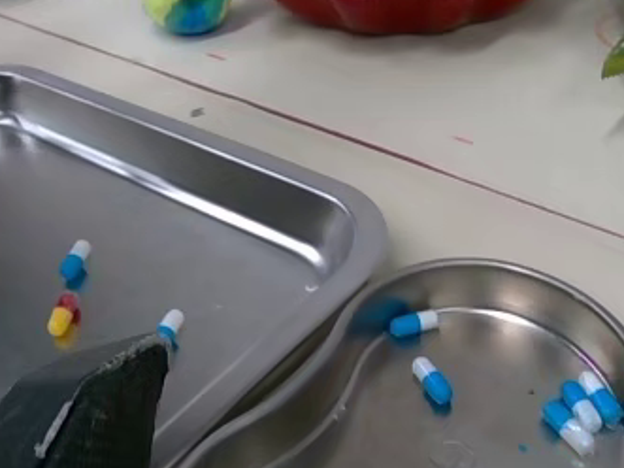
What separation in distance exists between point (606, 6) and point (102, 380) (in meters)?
0.508

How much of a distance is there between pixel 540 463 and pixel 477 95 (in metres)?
0.248

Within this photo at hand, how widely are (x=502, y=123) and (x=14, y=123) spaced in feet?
0.910

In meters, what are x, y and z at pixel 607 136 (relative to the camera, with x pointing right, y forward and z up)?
(0.151, 0.372, 0.049)

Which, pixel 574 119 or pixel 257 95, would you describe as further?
pixel 257 95

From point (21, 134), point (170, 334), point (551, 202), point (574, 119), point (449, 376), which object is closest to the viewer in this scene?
point (449, 376)

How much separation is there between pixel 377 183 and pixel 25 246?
165 millimetres

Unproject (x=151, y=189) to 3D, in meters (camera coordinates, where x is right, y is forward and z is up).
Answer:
(-0.079, 0.375, 0.021)

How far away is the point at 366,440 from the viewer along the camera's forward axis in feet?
0.775

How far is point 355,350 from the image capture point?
10.27 inches

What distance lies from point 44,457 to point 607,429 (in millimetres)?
206

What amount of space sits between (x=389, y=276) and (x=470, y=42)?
0.837 feet

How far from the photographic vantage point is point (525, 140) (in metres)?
0.376

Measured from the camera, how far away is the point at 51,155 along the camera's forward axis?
411 millimetres

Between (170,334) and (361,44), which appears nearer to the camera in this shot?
(170,334)

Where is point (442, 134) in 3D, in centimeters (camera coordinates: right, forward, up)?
(6.8, 38.7, 5.1)

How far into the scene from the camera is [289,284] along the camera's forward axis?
307mm

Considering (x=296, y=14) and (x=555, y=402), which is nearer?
(x=555, y=402)

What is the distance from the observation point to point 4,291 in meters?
0.319

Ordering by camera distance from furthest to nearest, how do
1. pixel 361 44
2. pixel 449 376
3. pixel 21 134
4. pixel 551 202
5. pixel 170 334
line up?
1. pixel 361 44
2. pixel 21 134
3. pixel 551 202
4. pixel 170 334
5. pixel 449 376

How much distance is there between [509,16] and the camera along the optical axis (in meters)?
0.504

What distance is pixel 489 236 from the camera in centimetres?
31.3

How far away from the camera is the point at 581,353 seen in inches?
9.78
